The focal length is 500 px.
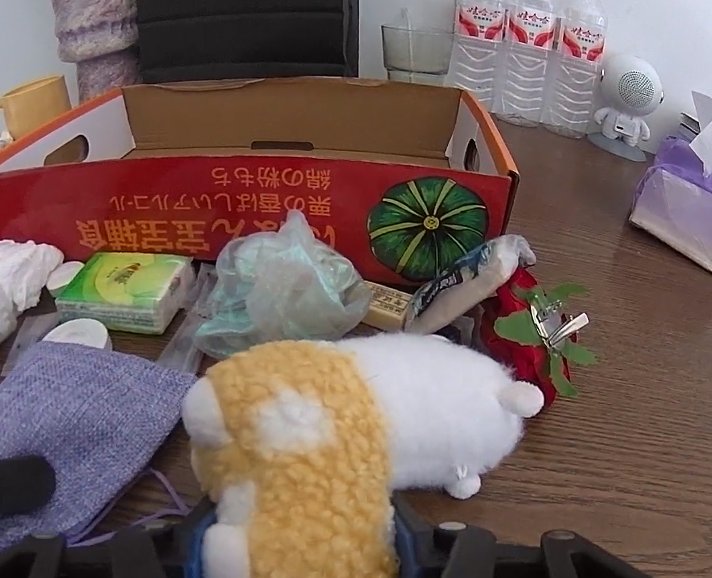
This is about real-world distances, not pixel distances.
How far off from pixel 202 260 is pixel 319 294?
0.109 m

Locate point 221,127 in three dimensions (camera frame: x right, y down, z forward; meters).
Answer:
(-0.124, -0.160, 0.455)

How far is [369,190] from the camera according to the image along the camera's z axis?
23.9cm

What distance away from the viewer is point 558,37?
0.523 m

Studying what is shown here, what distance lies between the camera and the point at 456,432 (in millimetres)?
141

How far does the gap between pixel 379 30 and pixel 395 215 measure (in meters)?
0.472

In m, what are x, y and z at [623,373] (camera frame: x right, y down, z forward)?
(0.145, 0.038, 0.239)

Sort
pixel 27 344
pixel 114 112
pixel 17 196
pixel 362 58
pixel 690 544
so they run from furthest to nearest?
1. pixel 362 58
2. pixel 114 112
3. pixel 17 196
4. pixel 27 344
5. pixel 690 544

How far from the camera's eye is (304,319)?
20.3 centimetres

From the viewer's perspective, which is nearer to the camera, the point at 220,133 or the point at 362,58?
the point at 220,133

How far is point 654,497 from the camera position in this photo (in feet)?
0.581

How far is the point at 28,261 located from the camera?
0.810 ft

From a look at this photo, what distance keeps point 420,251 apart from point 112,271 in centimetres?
16.6

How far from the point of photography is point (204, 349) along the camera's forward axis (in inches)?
8.54

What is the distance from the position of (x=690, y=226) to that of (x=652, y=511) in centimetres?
26.5

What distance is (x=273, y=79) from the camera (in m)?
0.425

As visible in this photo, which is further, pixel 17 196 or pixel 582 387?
pixel 17 196

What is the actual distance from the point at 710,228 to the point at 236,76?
51.5cm

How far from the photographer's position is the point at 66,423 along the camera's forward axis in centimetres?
16.0

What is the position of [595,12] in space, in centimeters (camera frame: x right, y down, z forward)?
(29.2, -34.8, 48.8)

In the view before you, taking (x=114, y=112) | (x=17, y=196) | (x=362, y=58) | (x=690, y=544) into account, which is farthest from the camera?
(x=362, y=58)

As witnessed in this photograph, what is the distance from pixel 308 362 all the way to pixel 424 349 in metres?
0.039

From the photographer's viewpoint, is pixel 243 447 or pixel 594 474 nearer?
pixel 243 447
